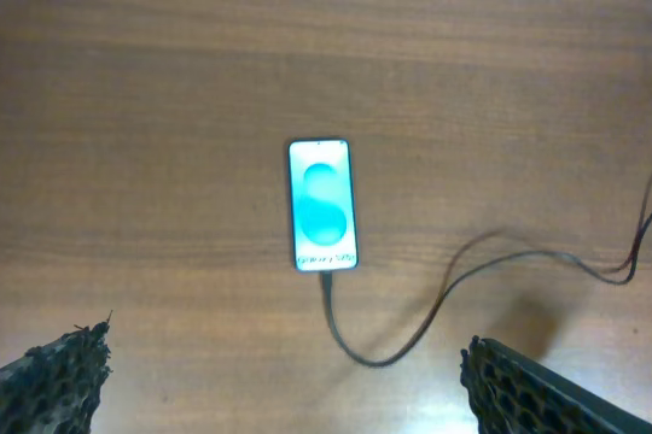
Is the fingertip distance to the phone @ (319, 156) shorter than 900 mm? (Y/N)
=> Y.
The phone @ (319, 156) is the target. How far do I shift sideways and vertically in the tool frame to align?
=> Right: 33 mm, down: 73 mm.
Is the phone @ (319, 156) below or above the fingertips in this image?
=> Above.
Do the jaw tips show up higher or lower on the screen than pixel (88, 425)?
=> Higher.
